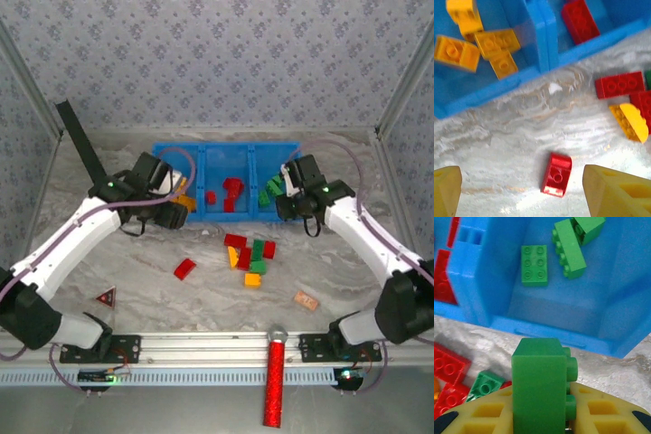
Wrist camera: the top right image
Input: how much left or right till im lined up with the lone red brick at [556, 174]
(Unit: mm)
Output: right by 52 mm
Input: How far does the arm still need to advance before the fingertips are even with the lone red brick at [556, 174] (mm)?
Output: ~122 mm
